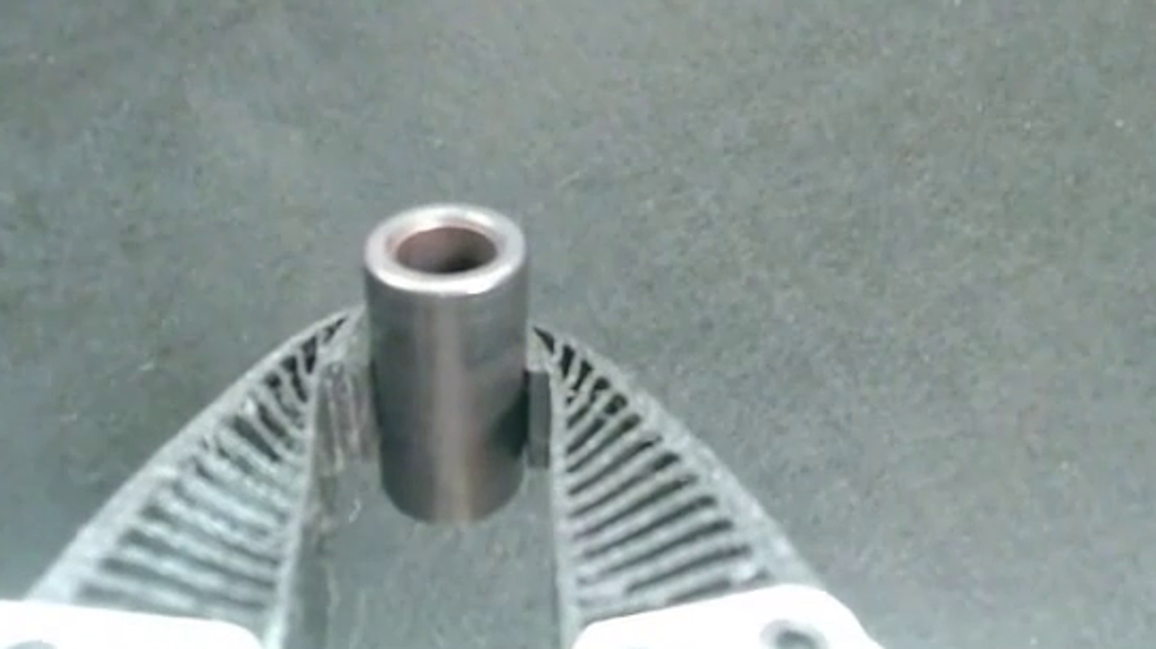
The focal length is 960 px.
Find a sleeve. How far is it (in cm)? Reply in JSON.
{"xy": [446, 371], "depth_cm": 11.0}
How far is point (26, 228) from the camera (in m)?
0.193
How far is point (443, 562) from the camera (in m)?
0.167
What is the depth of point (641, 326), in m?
0.187
